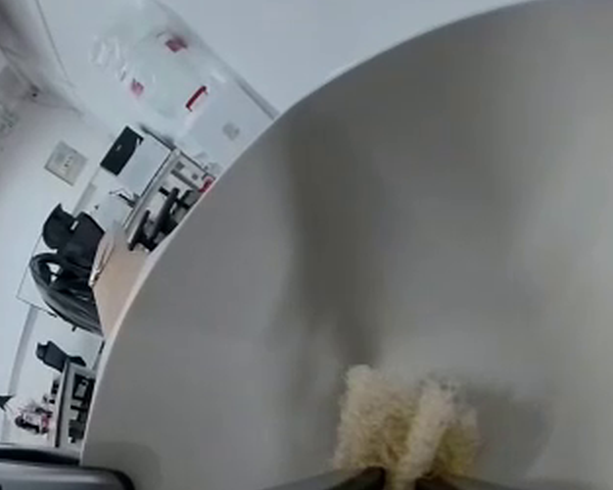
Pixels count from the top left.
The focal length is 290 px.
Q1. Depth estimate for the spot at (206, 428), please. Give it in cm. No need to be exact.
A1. 13 cm

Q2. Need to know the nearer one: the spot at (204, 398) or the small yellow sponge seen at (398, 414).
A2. The small yellow sponge seen at (398, 414)

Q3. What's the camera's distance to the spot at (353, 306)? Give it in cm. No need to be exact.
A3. 13 cm

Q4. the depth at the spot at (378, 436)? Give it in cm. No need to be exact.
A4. 10 cm

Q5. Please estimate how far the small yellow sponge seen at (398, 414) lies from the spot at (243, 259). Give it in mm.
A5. 94 mm

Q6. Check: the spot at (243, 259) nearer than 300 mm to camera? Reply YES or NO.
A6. YES

